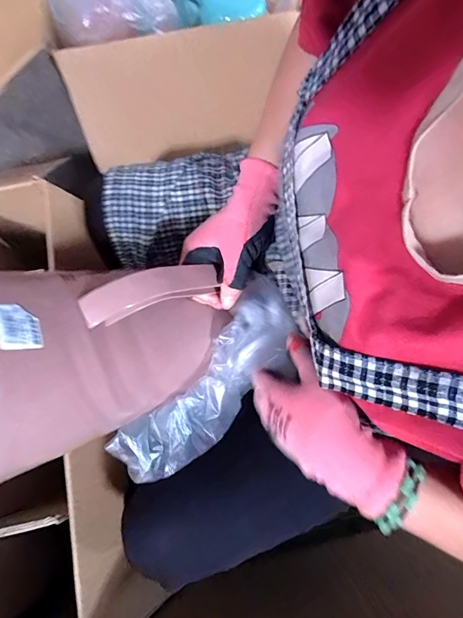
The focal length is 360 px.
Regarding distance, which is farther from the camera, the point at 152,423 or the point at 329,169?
the point at 152,423

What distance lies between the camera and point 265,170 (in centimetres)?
33.1

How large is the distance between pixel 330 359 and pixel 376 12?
0.20 metres

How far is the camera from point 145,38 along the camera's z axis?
48.9cm

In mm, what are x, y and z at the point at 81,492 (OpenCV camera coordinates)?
(-168, 205, 407)

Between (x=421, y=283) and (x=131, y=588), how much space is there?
1.517ft

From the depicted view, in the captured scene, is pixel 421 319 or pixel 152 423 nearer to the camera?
pixel 421 319

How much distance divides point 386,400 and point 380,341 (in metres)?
0.04

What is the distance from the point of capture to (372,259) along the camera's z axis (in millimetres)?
218

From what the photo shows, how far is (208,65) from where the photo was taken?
1.737ft

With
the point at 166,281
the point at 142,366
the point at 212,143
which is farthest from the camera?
the point at 212,143

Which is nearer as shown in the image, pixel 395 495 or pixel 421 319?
pixel 421 319

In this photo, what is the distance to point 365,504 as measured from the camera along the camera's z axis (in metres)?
0.25

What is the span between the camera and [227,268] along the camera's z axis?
0.33 meters

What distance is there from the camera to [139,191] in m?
0.42

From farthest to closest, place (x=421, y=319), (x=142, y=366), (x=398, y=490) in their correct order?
1. (x=142, y=366)
2. (x=398, y=490)
3. (x=421, y=319)

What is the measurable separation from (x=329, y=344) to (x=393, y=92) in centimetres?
14.8

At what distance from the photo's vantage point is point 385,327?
20.3cm

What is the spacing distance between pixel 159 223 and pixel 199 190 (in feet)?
0.20

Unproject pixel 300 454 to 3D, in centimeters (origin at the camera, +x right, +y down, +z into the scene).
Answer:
(5.2, 11.1, 27.8)

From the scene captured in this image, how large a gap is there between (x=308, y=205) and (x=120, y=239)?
259 millimetres

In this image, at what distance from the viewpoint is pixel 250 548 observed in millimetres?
340

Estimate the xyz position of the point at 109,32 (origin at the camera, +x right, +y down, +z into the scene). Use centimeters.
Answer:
(-16.5, -37.4, 49.2)
